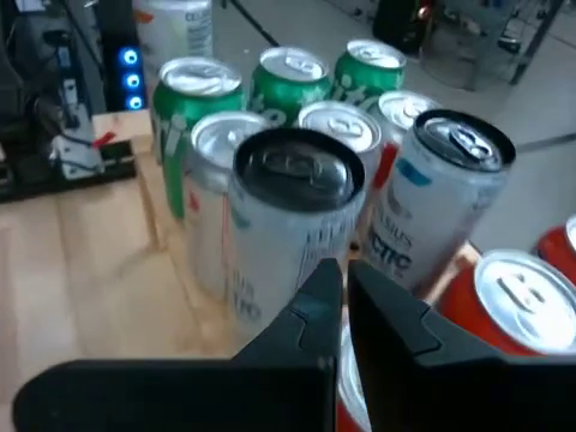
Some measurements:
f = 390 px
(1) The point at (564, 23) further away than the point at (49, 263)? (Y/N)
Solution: Y.
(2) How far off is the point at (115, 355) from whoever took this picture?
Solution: Approximately 41.6 cm.
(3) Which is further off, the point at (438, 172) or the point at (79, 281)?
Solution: The point at (79, 281).
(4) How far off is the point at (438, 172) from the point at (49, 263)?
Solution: Approximately 47.5 cm.
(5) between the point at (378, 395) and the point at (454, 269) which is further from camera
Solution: The point at (454, 269).
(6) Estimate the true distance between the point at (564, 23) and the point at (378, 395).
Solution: Approximately 589.1 cm.
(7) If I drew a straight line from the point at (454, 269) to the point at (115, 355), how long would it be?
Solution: Approximately 34.9 cm.
